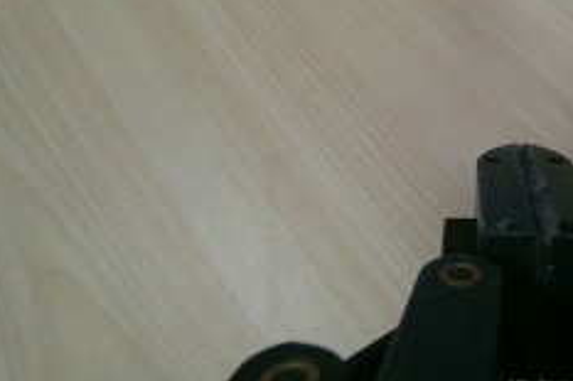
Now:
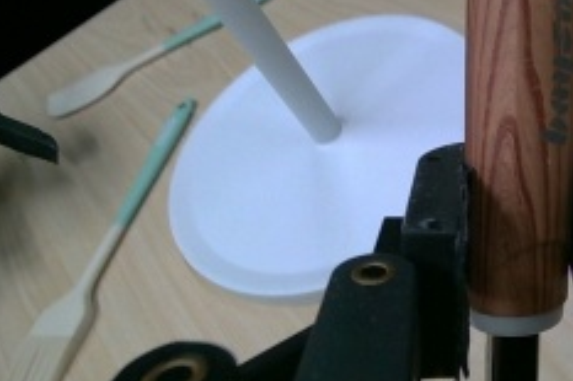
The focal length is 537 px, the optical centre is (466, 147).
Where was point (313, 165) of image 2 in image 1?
out of view
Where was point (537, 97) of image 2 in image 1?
moved
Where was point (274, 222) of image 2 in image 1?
out of view
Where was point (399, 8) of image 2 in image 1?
out of view
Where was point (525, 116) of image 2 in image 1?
moved
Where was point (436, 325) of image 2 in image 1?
on the gripper
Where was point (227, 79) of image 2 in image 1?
out of view
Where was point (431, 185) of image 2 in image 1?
on the gripper
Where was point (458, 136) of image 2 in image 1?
out of view
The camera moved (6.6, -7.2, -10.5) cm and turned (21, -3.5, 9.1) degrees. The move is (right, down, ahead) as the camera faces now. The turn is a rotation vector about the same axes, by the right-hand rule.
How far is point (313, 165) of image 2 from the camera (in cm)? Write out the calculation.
Same point in image 1: out of view, so can't triangulate
Estimated depth ≈ 31.1 cm
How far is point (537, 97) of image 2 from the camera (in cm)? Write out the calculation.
Same point in image 1: it moved, so can't triangulate
Estimated depth ≈ 8.8 cm
